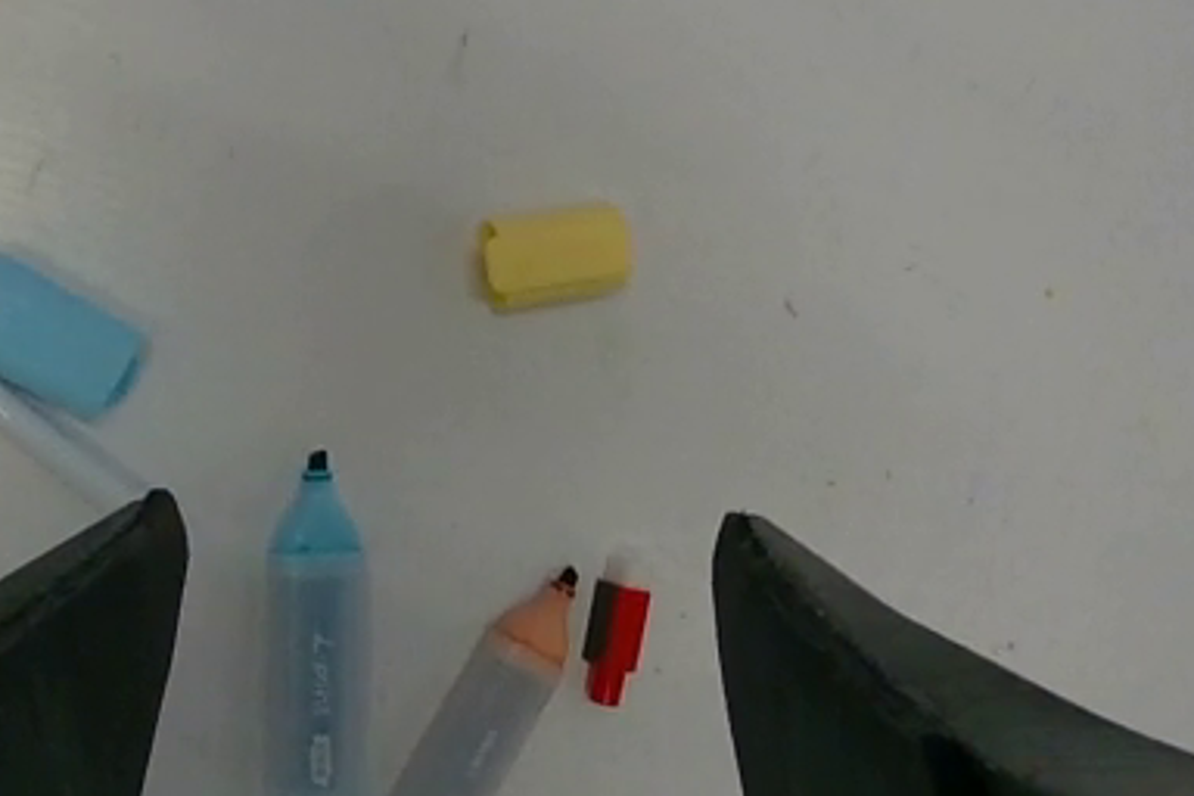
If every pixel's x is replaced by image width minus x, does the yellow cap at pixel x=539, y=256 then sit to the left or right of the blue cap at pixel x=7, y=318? left
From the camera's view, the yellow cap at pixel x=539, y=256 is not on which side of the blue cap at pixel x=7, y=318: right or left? left
